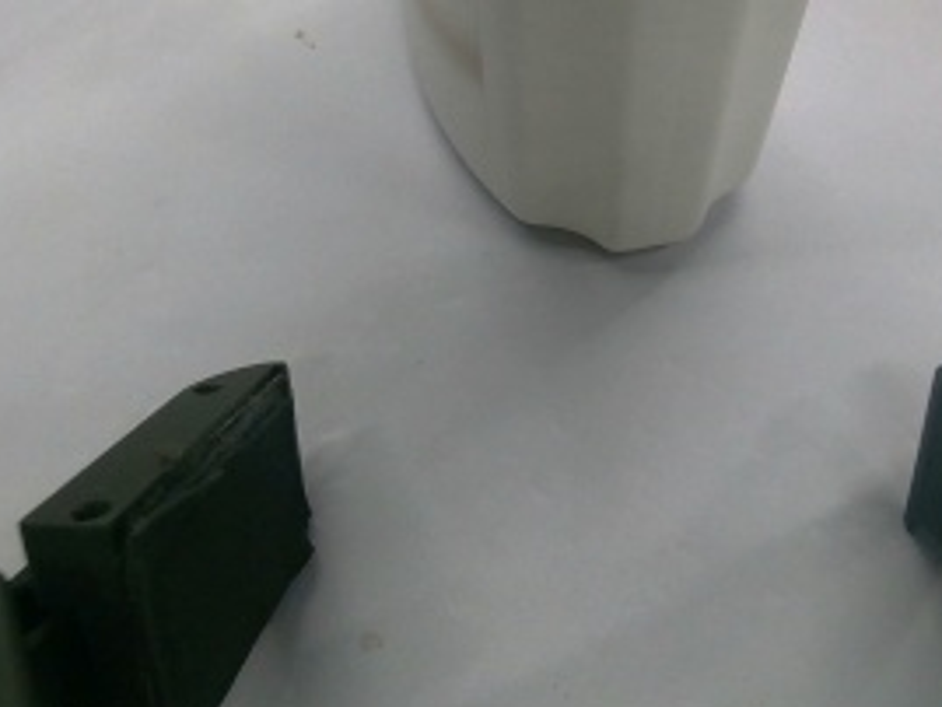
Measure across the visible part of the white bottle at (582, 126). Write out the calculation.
Actual size ≈ 5.3 cm
Endpoints: (442, 126), (765, 126)
Size in the image = 765 - 442 = 323 px
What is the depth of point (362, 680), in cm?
9.6
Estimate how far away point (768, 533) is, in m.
0.105
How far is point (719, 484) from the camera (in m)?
0.108
